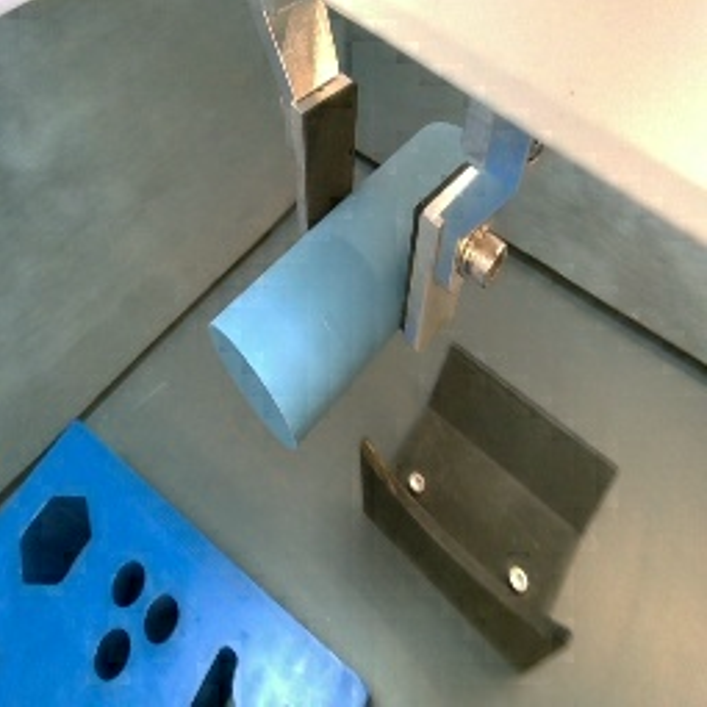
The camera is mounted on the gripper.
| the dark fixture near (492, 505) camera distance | 29 centimeters. |
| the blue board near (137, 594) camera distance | 25 centimeters. |
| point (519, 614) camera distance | 21 centimeters. |
